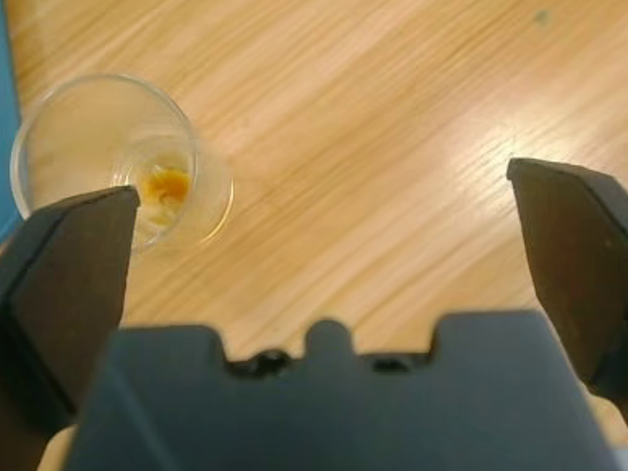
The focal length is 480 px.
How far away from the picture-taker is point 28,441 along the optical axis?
0.273ft

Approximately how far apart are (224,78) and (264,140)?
0.042 metres

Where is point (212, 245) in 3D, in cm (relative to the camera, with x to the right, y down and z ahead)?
(-5.6, 0.5, 26.5)

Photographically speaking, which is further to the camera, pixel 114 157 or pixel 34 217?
pixel 114 157

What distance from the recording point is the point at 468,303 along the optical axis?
0.261 meters

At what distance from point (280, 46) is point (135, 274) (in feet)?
0.495

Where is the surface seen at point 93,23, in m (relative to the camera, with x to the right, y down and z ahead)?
(-0.125, -0.120, 0.270)

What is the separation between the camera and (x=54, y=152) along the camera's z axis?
223mm

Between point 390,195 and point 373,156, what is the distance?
2.4 centimetres

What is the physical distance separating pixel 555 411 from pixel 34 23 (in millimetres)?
320

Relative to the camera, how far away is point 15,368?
0.260 ft

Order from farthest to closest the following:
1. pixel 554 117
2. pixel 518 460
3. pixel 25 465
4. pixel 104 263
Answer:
pixel 554 117, pixel 104 263, pixel 25 465, pixel 518 460

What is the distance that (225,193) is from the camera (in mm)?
261

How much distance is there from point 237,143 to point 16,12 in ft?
0.483

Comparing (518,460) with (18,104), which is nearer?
(518,460)

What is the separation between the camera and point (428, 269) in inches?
10.31

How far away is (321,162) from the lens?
26.5cm

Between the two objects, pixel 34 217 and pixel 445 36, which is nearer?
pixel 34 217

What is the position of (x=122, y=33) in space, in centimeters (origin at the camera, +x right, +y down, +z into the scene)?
(-10.8, -11.4, 27.0)

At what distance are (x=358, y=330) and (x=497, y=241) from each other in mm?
90

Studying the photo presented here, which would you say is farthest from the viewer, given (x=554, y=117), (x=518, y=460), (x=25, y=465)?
(x=554, y=117)

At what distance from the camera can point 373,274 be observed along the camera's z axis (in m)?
0.263

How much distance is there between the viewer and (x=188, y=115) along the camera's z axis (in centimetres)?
26.8
